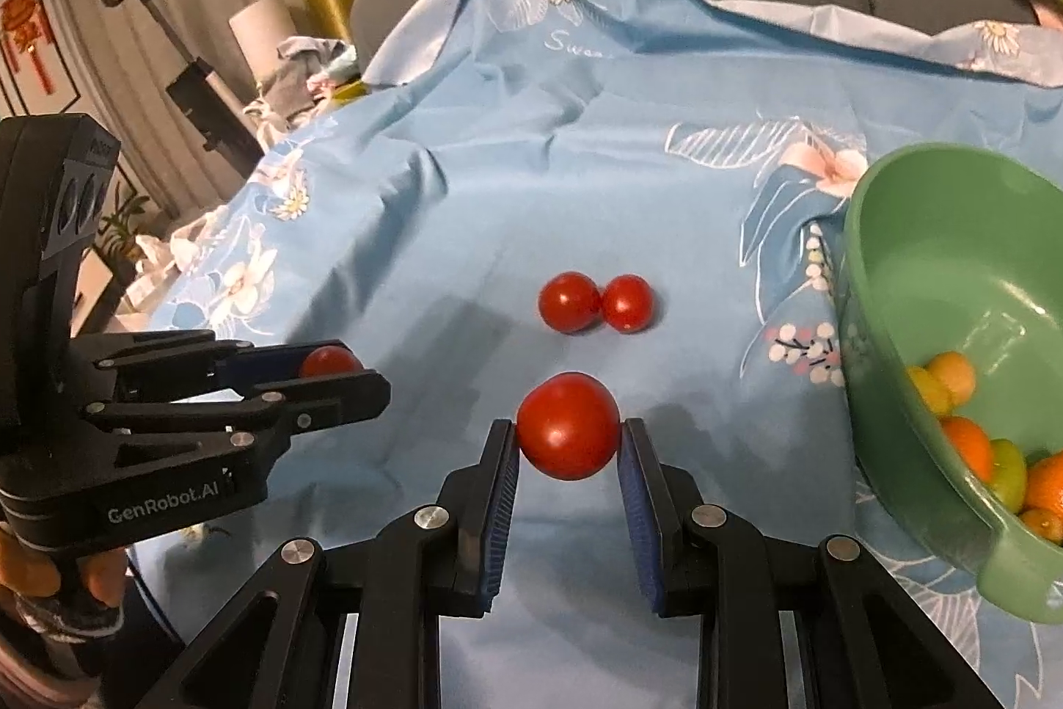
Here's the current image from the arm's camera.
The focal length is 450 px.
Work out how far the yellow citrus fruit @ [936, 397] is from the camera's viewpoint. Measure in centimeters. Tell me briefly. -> Along the camera's viewing axis, the yellow citrus fruit @ [936, 397] is 13.1 centimetres out.
